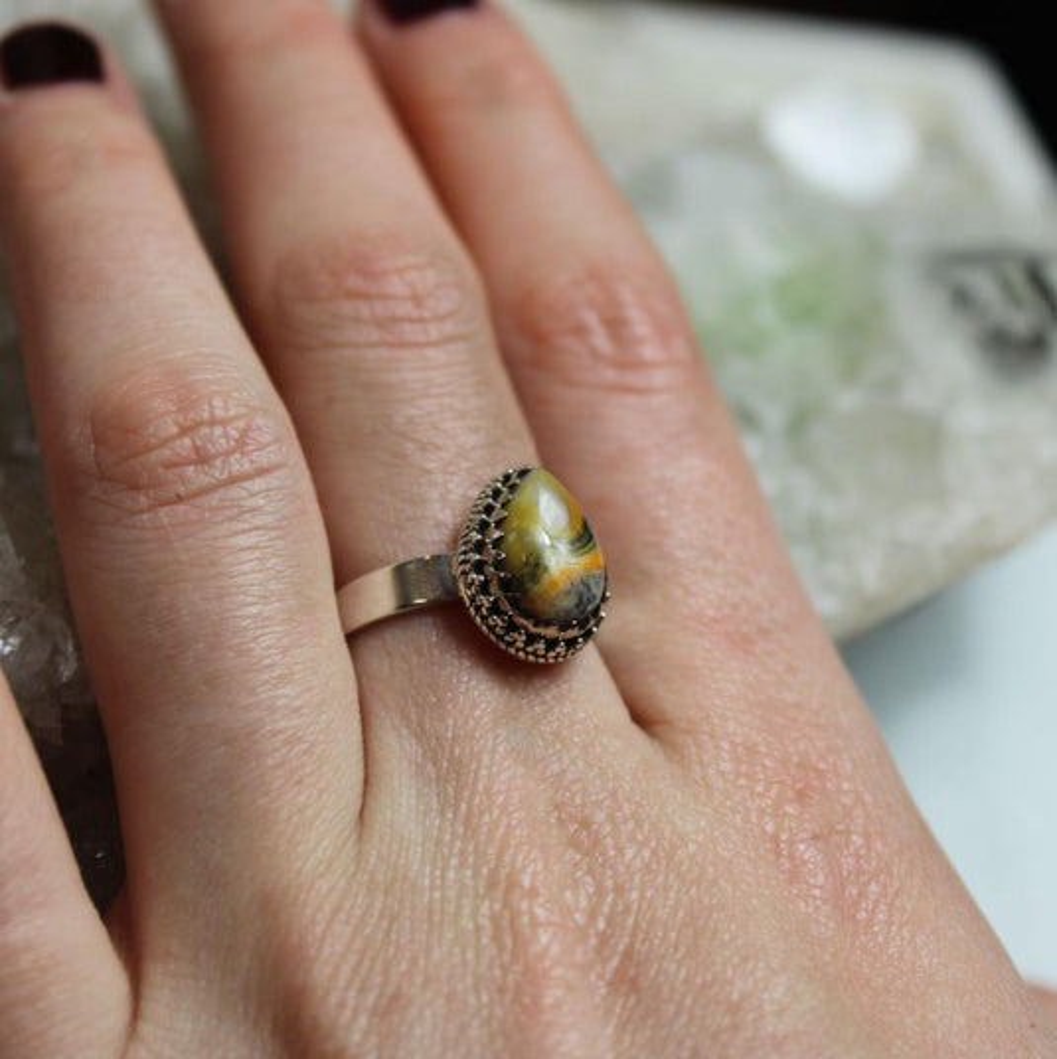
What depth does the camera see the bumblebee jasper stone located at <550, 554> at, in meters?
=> It's 0.161 meters away.
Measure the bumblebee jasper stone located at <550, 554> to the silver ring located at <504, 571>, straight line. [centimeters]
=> 0.4 centimeters
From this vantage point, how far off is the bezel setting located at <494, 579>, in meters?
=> Its depth is about 0.161 meters.
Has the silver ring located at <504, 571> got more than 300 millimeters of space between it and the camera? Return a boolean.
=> False
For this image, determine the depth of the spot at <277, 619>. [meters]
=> Maybe 0.162 meters.
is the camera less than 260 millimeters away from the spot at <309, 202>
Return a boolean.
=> True
